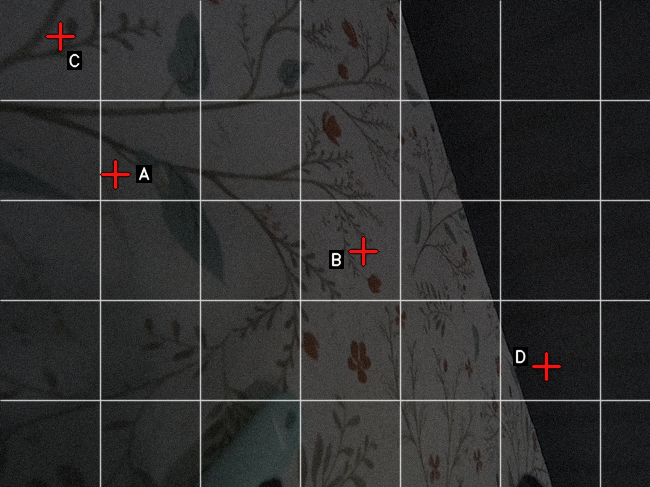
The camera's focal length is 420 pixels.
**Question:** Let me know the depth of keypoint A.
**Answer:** 4.8 in or so.

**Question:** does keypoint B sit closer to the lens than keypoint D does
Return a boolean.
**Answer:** True

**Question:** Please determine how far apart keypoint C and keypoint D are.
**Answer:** ~17.2 in

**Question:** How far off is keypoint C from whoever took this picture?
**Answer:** Close to 4.7 in.

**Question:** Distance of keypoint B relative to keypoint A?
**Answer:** It comes to 4.5 in.

